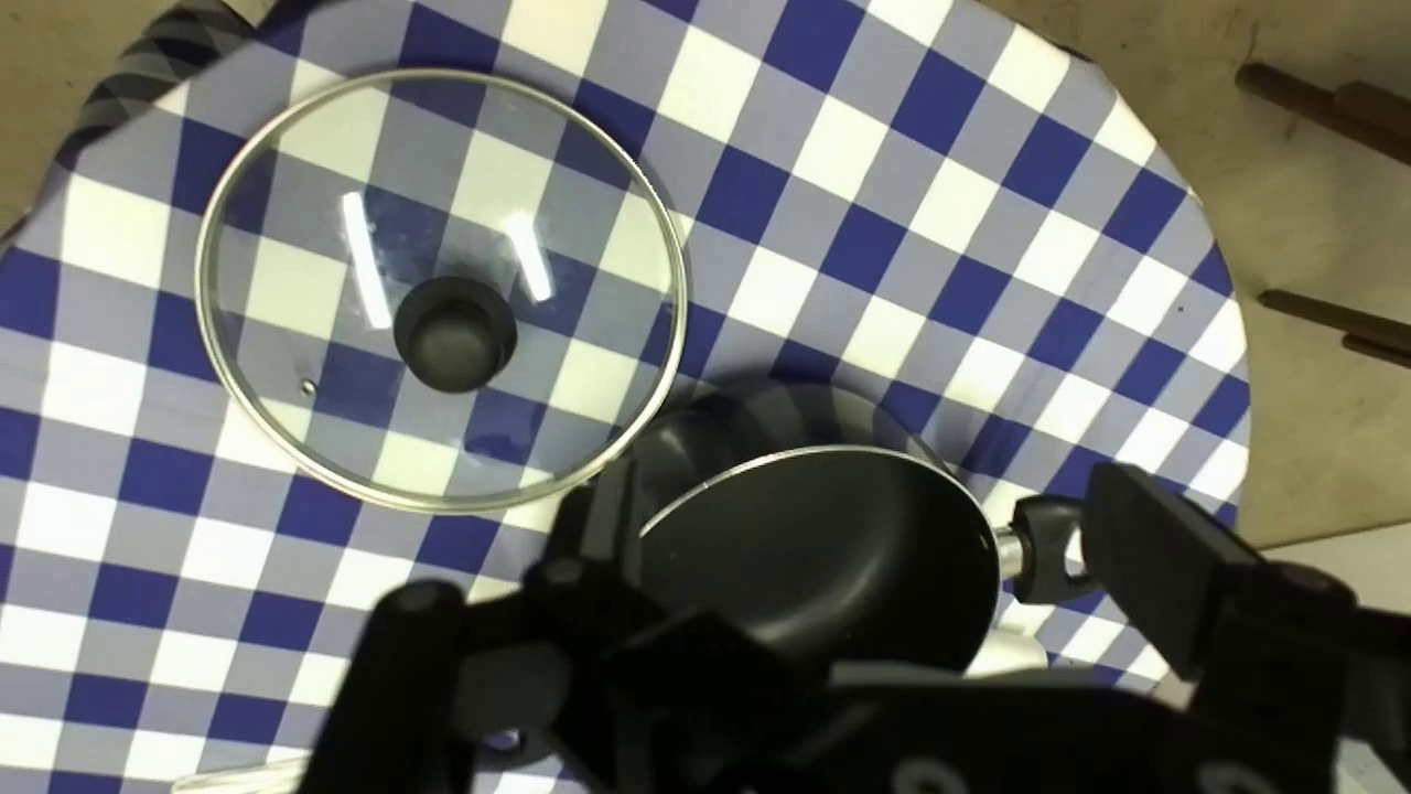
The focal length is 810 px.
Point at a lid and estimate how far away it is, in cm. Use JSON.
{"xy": [443, 271], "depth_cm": 42.3}
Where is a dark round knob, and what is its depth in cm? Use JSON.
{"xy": [453, 326], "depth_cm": 38.6}
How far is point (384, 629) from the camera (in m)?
0.102
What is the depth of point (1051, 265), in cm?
49.8
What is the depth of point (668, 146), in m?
0.418
